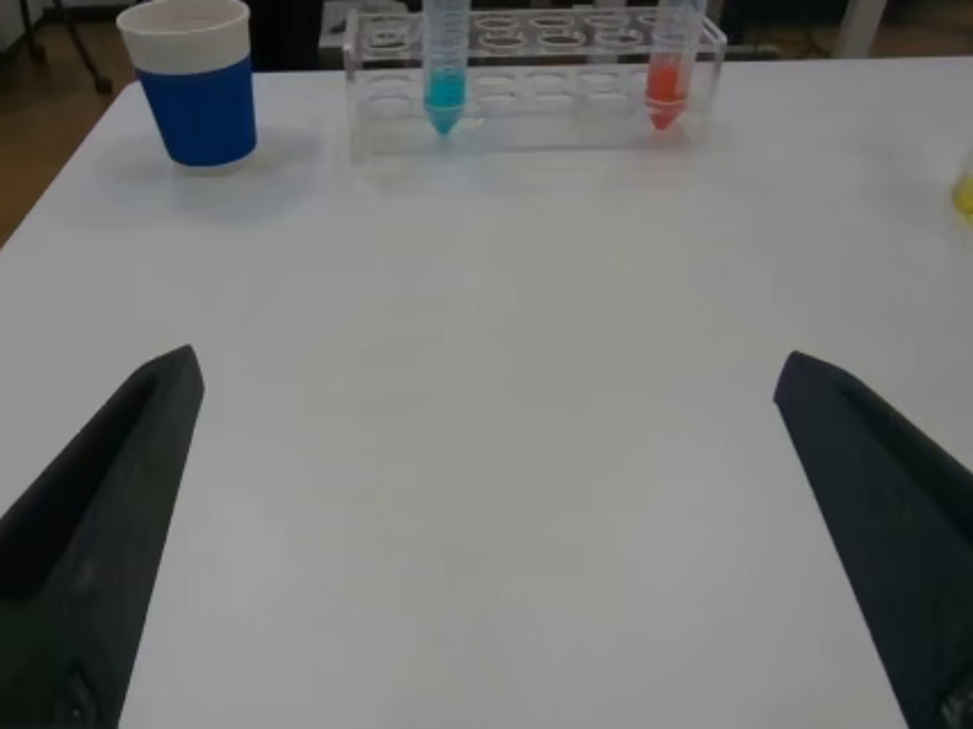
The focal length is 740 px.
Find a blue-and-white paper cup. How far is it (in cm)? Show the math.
Pixel: (187, 42)
Edges: (142, 85), (249, 78)
Size in the image = √((249 − 142)² + (85 − 78)²) = 107 px
Real size ≈ 6.3 cm
Distance from the camera = focal length × real size / size in the image = 740 × 6.3 / 107 = 43.6 cm
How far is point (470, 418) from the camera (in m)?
0.319
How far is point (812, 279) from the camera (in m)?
0.389
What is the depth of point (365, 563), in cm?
26.6
